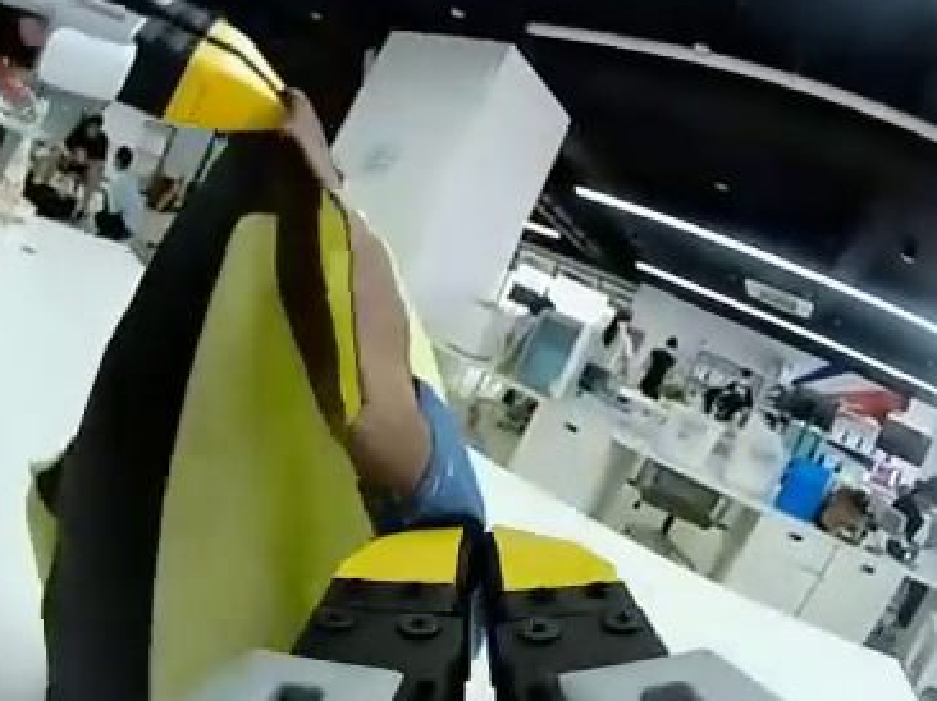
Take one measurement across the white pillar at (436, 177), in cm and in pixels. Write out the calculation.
Physical size: about 143.5 cm
Edge pixels: (336, 136), (528, 215)
Size in pixels = sqrt((528 - 336)^2 + (215 - 136)^2) = 208 px
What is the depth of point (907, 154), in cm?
241.2
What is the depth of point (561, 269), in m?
5.981
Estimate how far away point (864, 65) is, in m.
2.093
